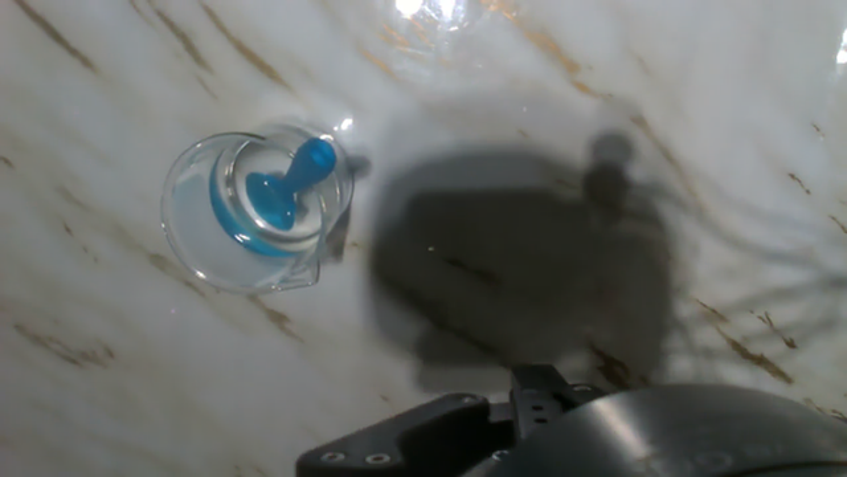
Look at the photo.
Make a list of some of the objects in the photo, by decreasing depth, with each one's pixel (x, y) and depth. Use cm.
blue plastic dropper: [271, 196]; 37.2 cm
clear glass beaker: [209, 221]; 36.0 cm

